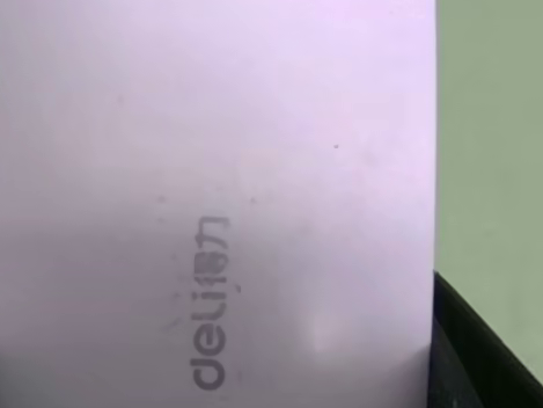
What is the distance between the camera and the spot at 181,342? Tell me briefly. 10.6 cm from the camera.
Can you tell how far the spot at 353,254 is from the camera? Tell me briefly. 11.1 cm.
What's the distance from my viewpoint to the spot at 97,347? Tell me briefly. Looks like 10.4 cm.
What is the distance between the camera and the spot at 354,186? Tell me briefly. Estimated at 11.1 cm.
I need the actual distance from the spot at 354,186 to the spot at 211,227, not the on-screen one. Tell me briefly. Around 2.1 cm.
distance from camera to the spot at 417,24? Tell me briefly. I'd estimate 11.4 cm.
The spot at 417,24 is how far from the spot at 181,342? Tell me briefly. ~5.6 cm
So how far away from us is the spot at 50,243 in this picture? Tell me briefly. I'd estimate 10.3 cm.
